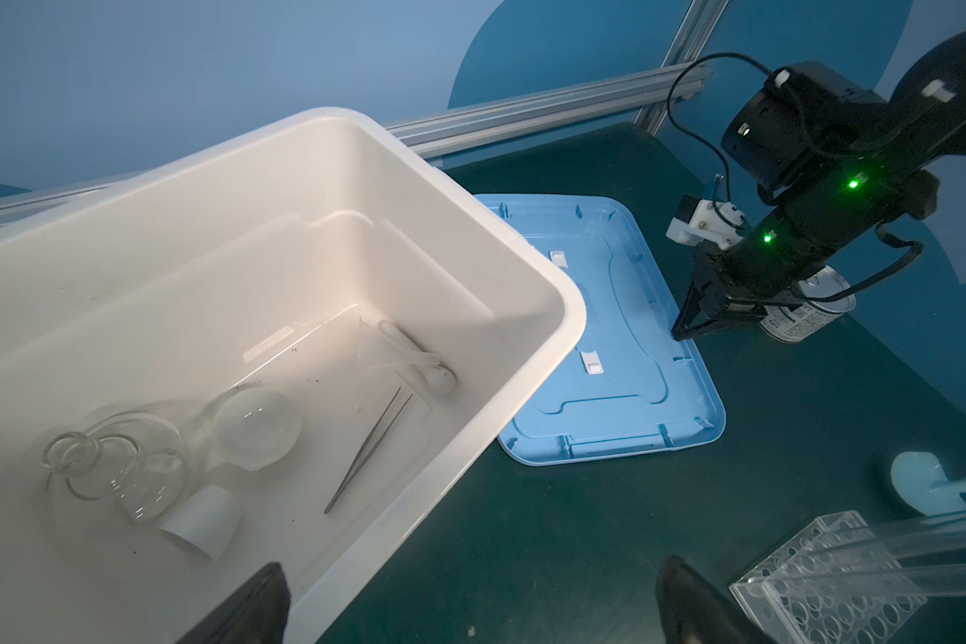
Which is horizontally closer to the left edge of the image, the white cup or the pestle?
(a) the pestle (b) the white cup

b

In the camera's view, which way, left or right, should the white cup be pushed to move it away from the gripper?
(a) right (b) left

b

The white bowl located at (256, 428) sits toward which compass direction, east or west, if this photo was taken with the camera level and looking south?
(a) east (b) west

a

